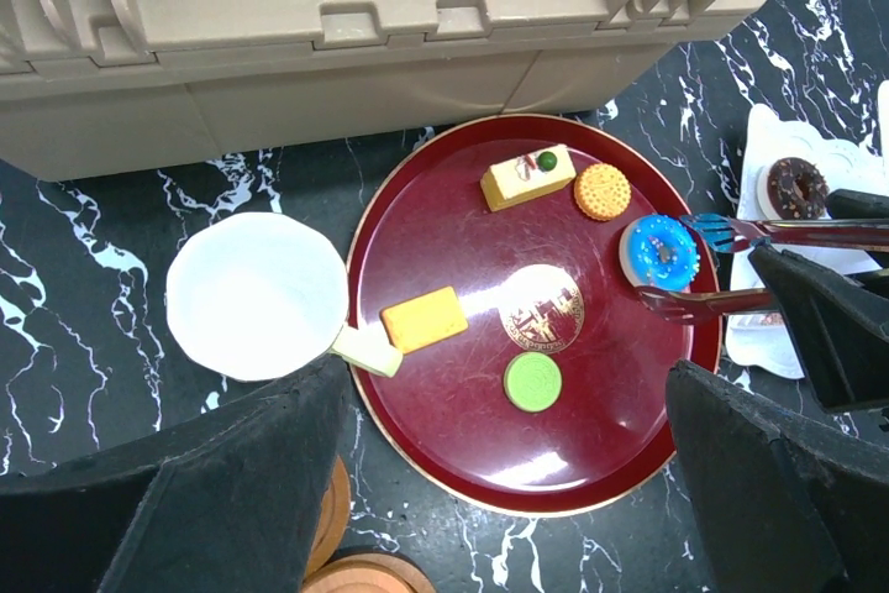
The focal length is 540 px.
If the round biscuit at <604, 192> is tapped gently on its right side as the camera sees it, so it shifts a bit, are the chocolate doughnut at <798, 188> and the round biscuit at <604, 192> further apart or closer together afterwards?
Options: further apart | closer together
further apart

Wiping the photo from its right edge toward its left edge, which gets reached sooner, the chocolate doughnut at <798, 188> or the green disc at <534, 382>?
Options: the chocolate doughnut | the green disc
the chocolate doughnut

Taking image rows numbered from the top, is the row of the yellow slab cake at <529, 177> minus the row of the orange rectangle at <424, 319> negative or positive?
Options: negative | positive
negative

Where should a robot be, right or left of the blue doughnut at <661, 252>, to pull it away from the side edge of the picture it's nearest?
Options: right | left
left

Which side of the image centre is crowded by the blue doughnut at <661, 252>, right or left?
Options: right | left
right

